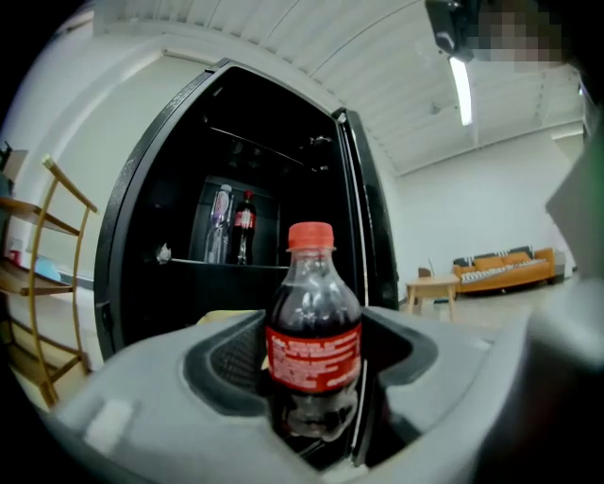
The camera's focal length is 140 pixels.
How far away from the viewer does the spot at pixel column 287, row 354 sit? 62 mm
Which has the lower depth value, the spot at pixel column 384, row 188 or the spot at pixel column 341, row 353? The spot at pixel column 341, row 353
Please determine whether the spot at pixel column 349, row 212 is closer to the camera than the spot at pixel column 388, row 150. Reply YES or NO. YES
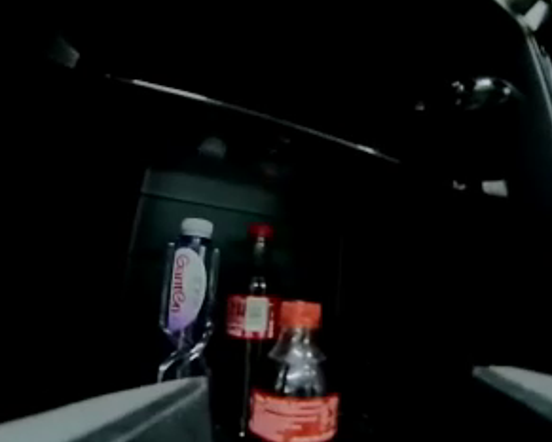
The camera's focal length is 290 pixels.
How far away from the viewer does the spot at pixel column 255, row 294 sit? 316 mm
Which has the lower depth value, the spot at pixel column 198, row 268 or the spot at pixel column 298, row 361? The spot at pixel column 298, row 361
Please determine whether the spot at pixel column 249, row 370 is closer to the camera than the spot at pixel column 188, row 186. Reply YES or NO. YES
